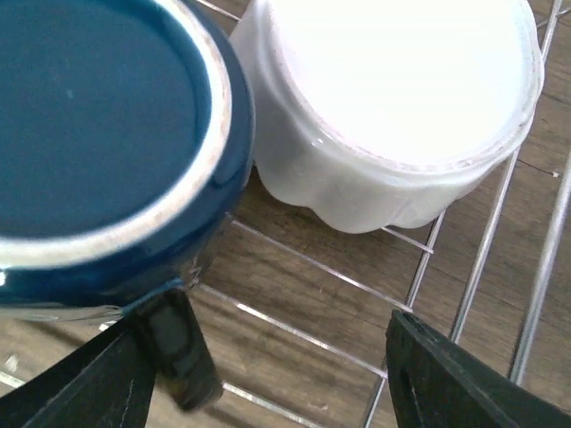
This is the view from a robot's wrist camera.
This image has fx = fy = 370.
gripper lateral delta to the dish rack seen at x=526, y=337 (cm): 13.7 right
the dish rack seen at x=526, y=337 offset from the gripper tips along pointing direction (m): 0.077
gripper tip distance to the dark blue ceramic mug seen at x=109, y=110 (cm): 6.6
